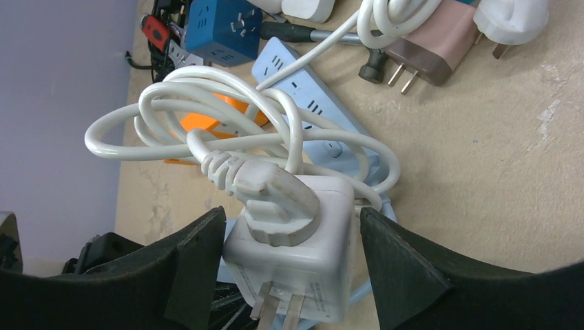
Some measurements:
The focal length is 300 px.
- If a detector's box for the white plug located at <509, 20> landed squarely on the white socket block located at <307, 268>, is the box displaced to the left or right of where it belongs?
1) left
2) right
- 1) left
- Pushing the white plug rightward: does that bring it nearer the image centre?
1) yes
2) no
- 2) no
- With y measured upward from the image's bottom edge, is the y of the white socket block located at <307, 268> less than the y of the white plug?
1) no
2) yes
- 2) yes
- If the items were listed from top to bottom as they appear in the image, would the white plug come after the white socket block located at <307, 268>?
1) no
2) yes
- 1) no
